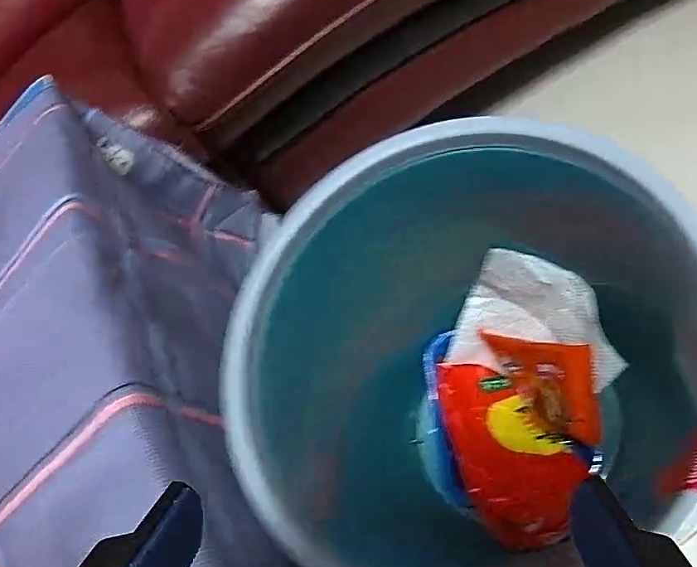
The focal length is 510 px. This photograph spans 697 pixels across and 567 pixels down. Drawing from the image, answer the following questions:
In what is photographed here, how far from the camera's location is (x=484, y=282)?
1.139 ft

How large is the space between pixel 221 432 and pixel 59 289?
0.12 meters

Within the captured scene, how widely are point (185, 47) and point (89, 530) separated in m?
0.46

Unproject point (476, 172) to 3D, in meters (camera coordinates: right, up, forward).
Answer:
(0.067, 0.060, 0.260)

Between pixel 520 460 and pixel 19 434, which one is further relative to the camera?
pixel 520 460

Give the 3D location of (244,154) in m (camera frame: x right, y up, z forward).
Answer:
(-0.122, 0.151, 0.573)

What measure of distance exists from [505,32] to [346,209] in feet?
1.62

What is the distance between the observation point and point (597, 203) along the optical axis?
231mm

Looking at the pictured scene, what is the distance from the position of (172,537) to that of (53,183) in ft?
0.95

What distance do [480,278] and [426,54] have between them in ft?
1.21

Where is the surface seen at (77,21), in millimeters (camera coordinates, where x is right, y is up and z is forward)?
(-472, 468, 712)

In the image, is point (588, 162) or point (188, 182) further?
point (188, 182)

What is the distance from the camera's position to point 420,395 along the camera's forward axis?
0.39m

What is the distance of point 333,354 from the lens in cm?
30.5

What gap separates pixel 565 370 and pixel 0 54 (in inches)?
41.51

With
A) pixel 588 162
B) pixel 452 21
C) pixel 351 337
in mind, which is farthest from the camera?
pixel 452 21

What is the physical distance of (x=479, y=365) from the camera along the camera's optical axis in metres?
0.37

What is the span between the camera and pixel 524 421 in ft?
1.11

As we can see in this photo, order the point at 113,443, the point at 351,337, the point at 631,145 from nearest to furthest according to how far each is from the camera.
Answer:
the point at 113,443
the point at 351,337
the point at 631,145

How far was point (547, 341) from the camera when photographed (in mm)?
330

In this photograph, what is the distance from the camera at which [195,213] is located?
51.2 cm

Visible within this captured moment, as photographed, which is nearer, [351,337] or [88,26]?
[351,337]

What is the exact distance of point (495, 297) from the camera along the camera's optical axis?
35.3 cm
